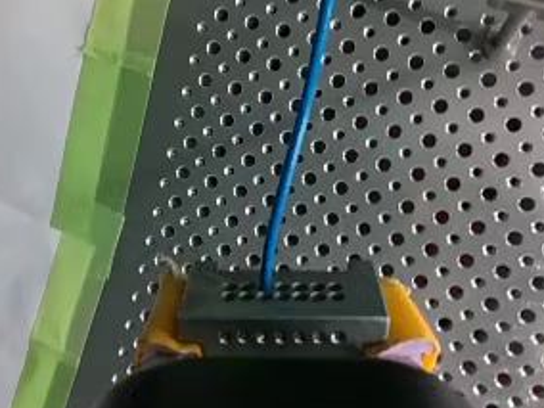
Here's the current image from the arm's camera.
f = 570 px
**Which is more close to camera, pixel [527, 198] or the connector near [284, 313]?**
The connector near [284, 313].

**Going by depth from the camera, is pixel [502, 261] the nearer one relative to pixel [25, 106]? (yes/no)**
Yes.

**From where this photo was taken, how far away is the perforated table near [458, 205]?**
Approx. 328 millimeters.

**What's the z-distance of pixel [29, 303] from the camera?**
Approx. 407 millimeters.

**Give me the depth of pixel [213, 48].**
Approx. 359 millimeters.

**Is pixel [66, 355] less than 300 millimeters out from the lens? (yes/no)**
No.

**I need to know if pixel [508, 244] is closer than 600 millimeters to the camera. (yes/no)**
Yes.

